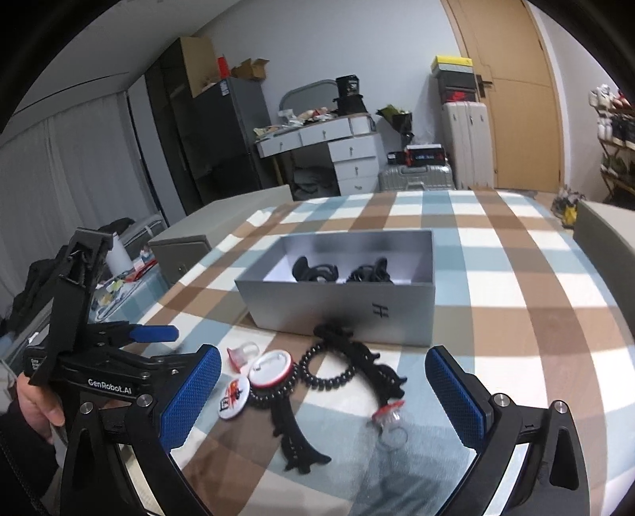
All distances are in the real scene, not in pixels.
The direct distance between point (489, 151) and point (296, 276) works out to 64.8 inches.
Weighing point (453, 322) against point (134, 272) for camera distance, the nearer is point (453, 322).
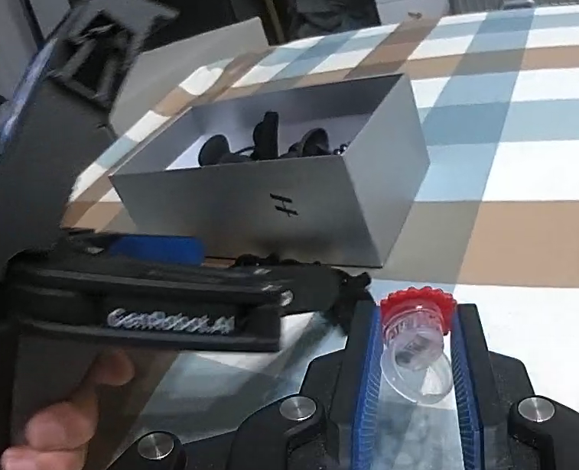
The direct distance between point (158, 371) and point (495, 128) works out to 10.3 inches.
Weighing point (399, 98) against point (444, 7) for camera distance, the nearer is point (399, 98).
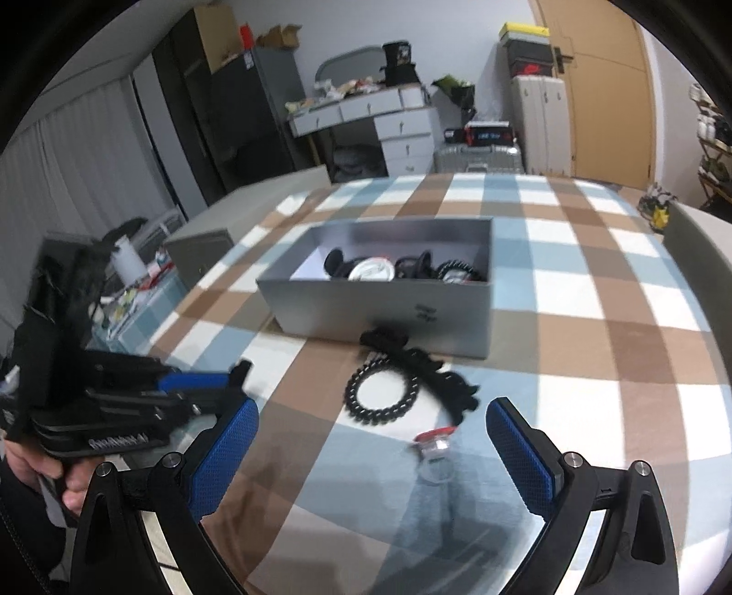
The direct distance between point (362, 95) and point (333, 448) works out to 72.2 inches.
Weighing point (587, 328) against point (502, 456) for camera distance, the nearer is point (502, 456).
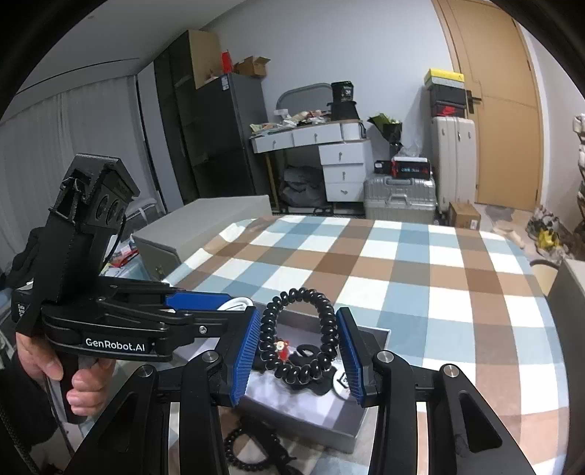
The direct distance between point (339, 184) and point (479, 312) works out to 62.7 inches.
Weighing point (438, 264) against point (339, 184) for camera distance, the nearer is point (438, 264).
